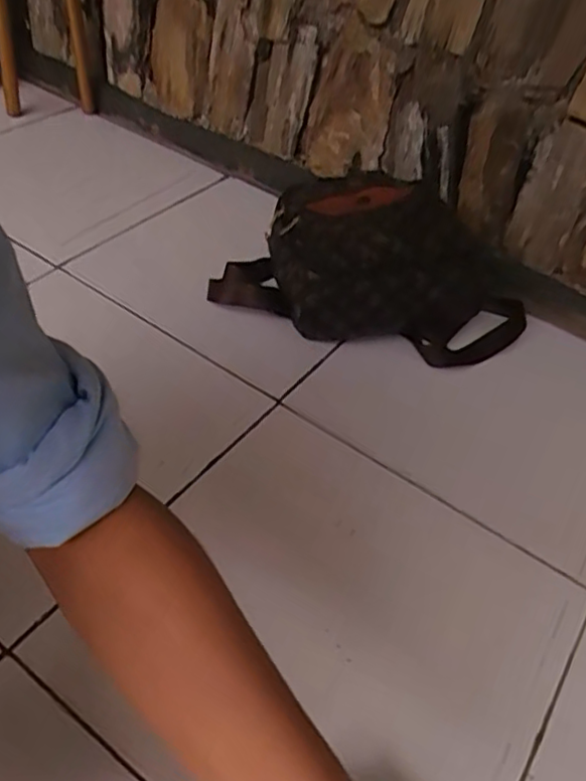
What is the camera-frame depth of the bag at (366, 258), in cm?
89.6
